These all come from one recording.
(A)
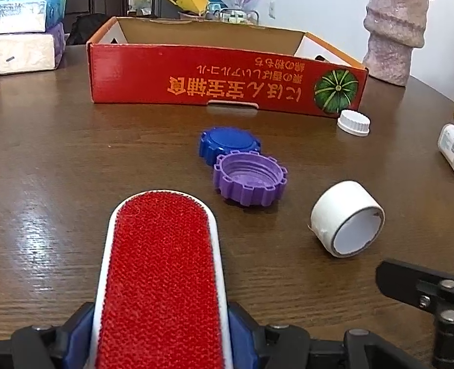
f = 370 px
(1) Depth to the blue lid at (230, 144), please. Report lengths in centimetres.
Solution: 30.7 centimetres
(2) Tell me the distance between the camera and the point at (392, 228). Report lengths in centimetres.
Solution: 27.3 centimetres
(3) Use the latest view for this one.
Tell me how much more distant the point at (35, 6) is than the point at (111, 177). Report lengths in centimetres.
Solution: 16.6 centimetres
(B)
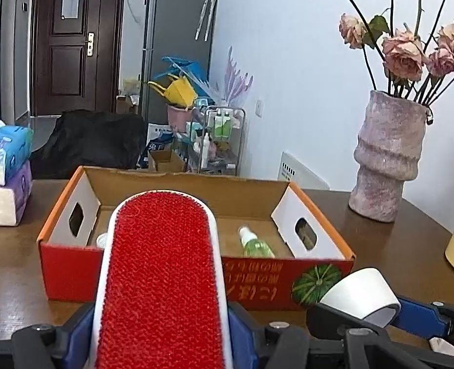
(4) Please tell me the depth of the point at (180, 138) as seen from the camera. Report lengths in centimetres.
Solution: 265.2 centimetres
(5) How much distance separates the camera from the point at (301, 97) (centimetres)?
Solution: 157.6 centimetres
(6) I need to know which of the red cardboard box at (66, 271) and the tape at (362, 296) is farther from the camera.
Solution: The red cardboard box
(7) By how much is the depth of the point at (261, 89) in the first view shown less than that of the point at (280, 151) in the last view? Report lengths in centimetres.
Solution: 135.4 centimetres
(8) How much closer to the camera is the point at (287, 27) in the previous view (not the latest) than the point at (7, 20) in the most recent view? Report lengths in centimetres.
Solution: 142.3 centimetres
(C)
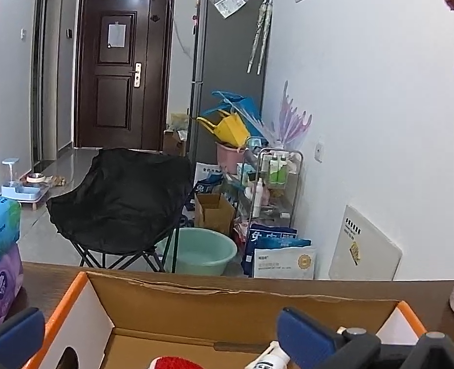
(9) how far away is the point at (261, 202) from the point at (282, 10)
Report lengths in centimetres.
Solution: 143.3 centimetres
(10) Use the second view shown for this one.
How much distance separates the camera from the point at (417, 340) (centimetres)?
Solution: 36.3 centimetres
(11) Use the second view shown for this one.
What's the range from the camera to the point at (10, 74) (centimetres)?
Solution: 333.6 centimetres
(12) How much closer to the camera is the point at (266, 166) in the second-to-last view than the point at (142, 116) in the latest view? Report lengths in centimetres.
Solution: 255.4 centimetres
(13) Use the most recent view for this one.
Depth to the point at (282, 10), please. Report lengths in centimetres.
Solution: 242.4 centimetres
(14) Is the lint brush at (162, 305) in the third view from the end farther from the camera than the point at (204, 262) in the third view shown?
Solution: No
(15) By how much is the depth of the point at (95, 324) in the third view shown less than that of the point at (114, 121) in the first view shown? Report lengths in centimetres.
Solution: 5.6 centimetres
